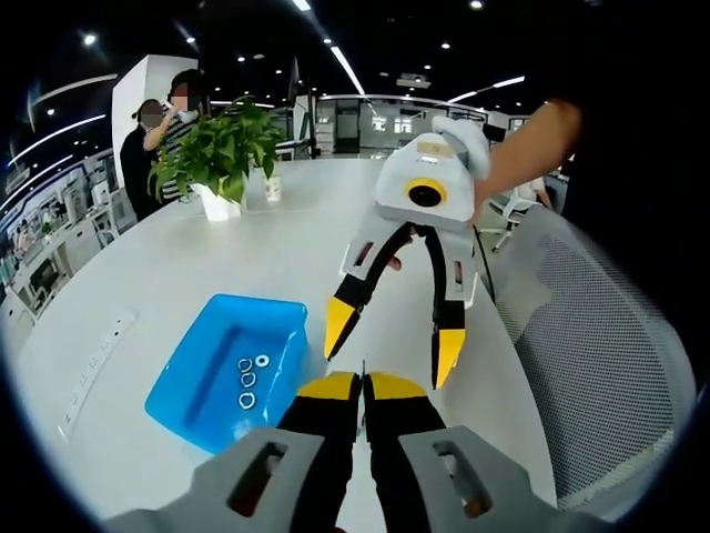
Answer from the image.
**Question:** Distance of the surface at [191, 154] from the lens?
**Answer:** 421 millimetres

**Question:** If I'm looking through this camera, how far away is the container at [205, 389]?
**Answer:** 184 millimetres

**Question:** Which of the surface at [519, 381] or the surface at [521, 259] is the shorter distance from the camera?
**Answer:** The surface at [519, 381]

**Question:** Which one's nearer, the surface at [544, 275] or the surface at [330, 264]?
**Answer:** The surface at [544, 275]

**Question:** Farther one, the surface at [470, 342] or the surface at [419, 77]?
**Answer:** The surface at [419, 77]

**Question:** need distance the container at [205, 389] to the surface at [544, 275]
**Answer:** 439 millimetres

